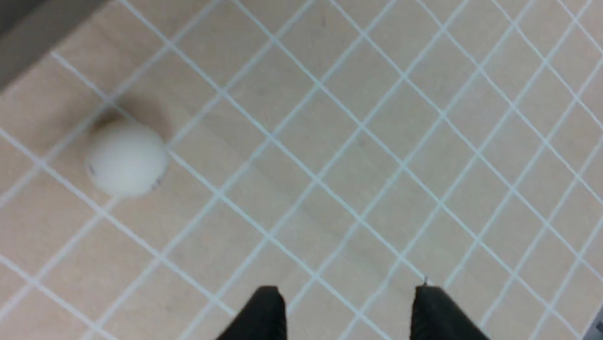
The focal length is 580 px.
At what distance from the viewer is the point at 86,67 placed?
0.32m

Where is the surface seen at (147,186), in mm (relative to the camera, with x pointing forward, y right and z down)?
(287, -74, 8)

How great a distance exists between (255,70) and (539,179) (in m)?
0.22

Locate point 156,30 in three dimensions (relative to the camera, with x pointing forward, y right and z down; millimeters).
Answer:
(332, -80, -78)

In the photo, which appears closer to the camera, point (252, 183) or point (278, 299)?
point (278, 299)

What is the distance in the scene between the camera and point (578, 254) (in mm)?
412

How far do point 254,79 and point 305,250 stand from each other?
0.10 metres

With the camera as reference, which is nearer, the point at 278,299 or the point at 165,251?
the point at 278,299

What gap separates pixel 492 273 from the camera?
1.263 feet

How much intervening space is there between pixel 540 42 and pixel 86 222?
1.100 feet

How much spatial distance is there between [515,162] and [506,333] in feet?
0.39

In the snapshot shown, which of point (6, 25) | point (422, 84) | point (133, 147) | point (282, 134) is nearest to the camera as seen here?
point (133, 147)

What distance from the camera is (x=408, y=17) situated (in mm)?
390

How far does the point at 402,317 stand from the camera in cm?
35.8

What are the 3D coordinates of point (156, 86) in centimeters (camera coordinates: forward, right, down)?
(32.7, -7.9, -4.6)

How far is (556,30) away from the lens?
43.4 centimetres

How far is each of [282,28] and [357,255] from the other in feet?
0.48

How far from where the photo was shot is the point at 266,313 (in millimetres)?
100

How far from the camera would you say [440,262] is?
1.222 ft

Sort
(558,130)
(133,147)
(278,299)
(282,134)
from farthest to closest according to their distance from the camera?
1. (558,130)
2. (282,134)
3. (133,147)
4. (278,299)

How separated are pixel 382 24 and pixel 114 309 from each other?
23.6cm

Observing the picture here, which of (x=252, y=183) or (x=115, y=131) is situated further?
(x=252, y=183)

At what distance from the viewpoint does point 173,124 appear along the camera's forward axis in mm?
327
